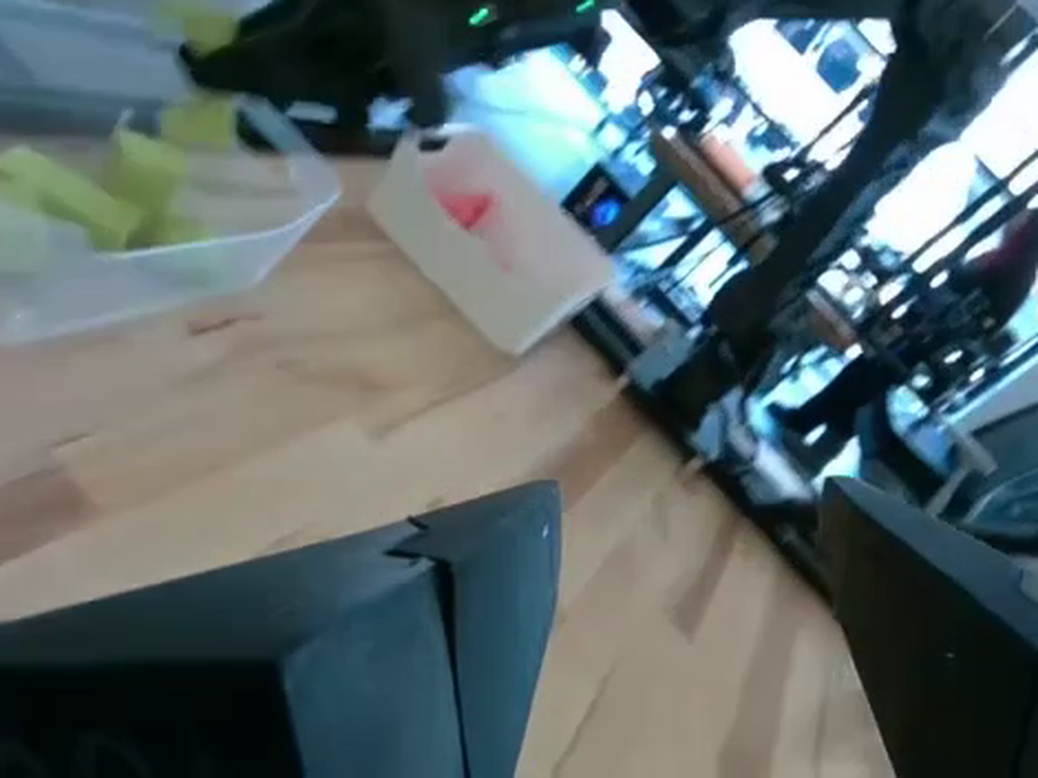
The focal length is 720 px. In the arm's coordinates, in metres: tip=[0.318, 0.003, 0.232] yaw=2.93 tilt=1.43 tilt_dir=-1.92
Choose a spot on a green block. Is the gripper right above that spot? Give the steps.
Green block: pixel (146, 162)
Spot straight below the gripper: below the picture
Error right in the picture ≈ -0.186 m
Error up in the picture ≈ 0.312 m
Picture right, in the arm's axes = (cos(yaw), sin(yaw)) = (cos(2.93), sin(2.93)) = (-0.978, 0.210)
Picture up, in the arm's axes = (-sin(yaw), cos(yaw)) = (-0.210, -0.978)
Move = error right × picture right + error up × picture up = -0.186 × (-0.978, 0.210) + 0.312 × (-0.210, -0.978) = (0.116, -0.344) m
Target = tip + move = (0.318, 0.003) + (0.116, -0.344) = (0.434, -0.341) m
Length of the move = √(0.116² + (-0.344)²) = 0.363 m
Lined up (within 0.02 m)? 0.363 ≥ 0.02, so no
